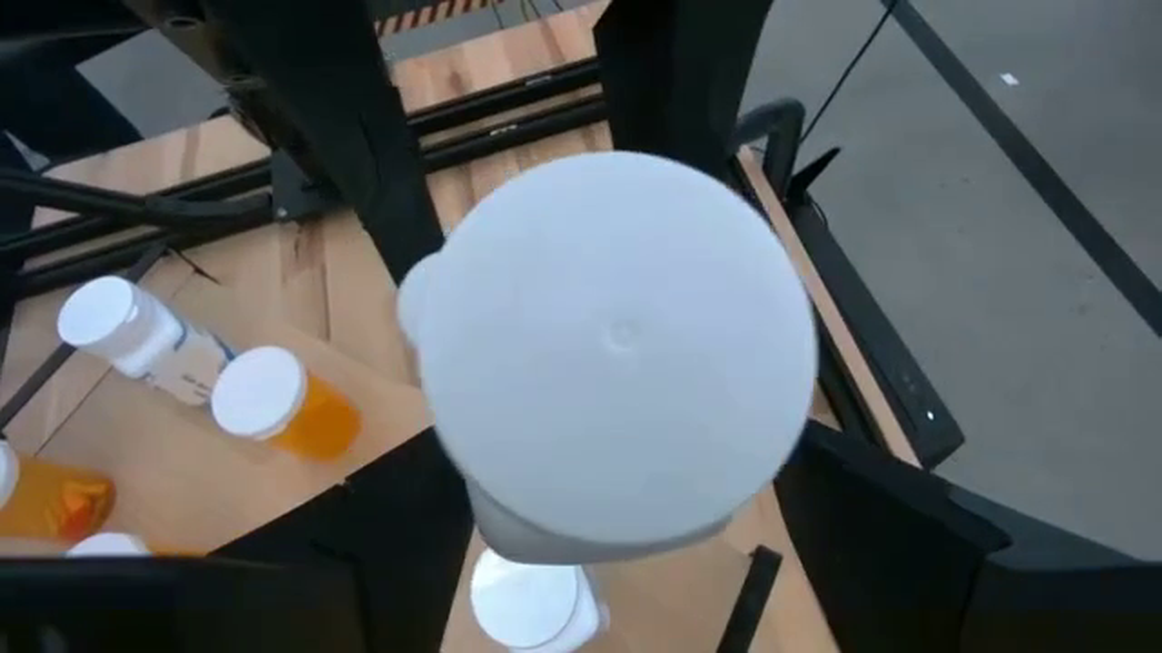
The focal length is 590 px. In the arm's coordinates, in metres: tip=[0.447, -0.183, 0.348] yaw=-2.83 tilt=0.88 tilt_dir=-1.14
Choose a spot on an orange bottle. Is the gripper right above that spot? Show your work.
Orange bottle: at (276, 405)
Where the gripper would land: (633, 428)
Gap right in the image ≈ -0.169 m
Gap up in the image ≈ 0.066 m
Image right, in the arm's axes = (cos(yaw), sin(yaw)) = (cos(-2.83), sin(-2.83)) = (-0.952, -0.307)
Image up, in the arm's axes = (-sin(yaw), cos(yaw)) = (0.307, -0.952)
Move = gap right · image right + gap up · image up = -0.169 · (-0.952, -0.307) + 0.066 · (0.307, -0.952) = (0.181, -0.011) m
New position = tip + move = (0.447, -0.183) + (0.181, -0.011) = (0.628, -0.194) m
Length of the move = √(0.181² + (-0.011)²) = 0.181 m
Lined up (within 0.02 m)? 0.181 ≥ 0.02, so no
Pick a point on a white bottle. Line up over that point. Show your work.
White bottle: at (118, 325)
Where the gripper would land: (633, 428)
Gap right in the image ≈ -0.252 m
Gap up in the image ≈ 0.104 m
Image right, in the arm's axes = (cos(yaw), sin(yaw)) = (cos(-2.83), sin(-2.83)) = (-0.952, -0.307)
Image up, in the arm's axes = (-sin(yaw), cos(yaw)) = (0.307, -0.952)
Move = gap right · image right + gap up · image up = -0.252 · (-0.952, -0.307) + 0.104 · (0.307, -0.952) = (0.272, -0.022) m
New position = tip + move = (0.447, -0.183) + (0.272, -0.022) = (0.719, -0.205) m
Length of the move = √(0.272² + (-0.022)²) = 0.273 m
Lined up already (within 0.02 m)? 0.273 ≥ 0.02, so no
